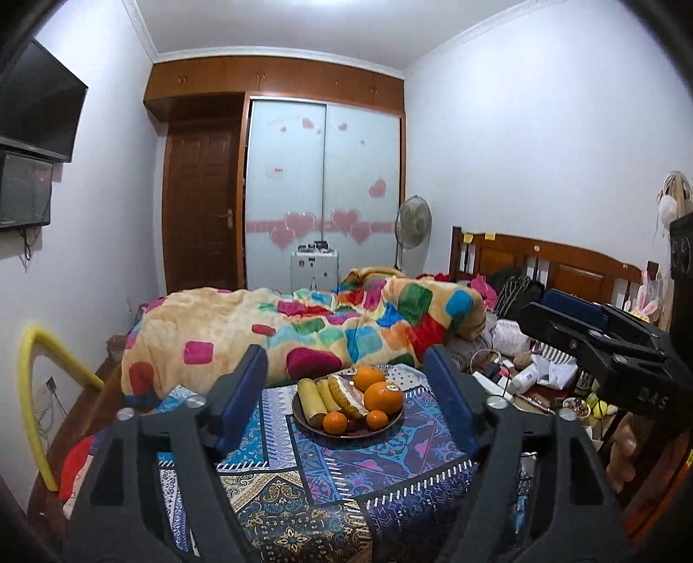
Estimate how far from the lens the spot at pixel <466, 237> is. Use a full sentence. The spot at pixel <466, 237> appears at a camera distance of 1.73m.
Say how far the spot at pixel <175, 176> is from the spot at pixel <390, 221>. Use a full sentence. The spot at pixel <175, 176> and the spot at pixel <390, 221> are 2.32m apart.
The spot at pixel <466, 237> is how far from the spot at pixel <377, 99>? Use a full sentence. The spot at pixel <377, 99> and the spot at pixel <466, 237> sit about 1.63m from each other.
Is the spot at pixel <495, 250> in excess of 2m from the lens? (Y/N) N
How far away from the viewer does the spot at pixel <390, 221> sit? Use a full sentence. From where the picture was taken, the spot at pixel <390, 221> is about 2.51m away.
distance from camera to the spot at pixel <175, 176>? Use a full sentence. The distance between the lens and the spot at pixel <175, 176> is 2.24m.
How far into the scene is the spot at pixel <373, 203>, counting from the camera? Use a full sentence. Measured from the camera, the spot at pixel <373, 203> is 2.42m away.
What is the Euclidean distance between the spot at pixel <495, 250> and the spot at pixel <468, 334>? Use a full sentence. The Euclidean distance from the spot at pixel <495, 250> to the spot at pixel <468, 334> measures 0.84m.
